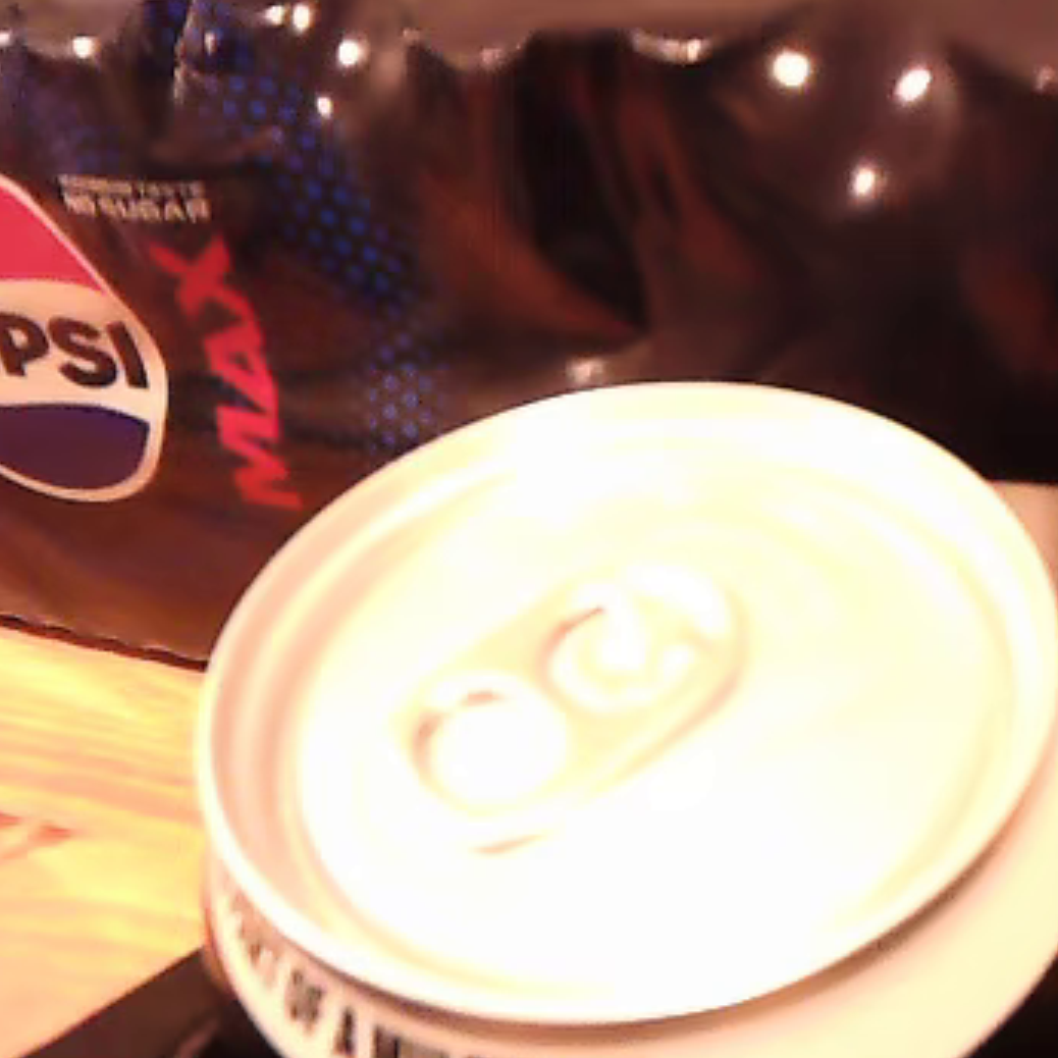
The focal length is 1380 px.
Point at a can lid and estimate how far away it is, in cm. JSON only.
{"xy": [634, 704], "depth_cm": 8.4}
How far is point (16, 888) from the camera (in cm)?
23.2
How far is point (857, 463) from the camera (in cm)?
10.1
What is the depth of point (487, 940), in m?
0.075
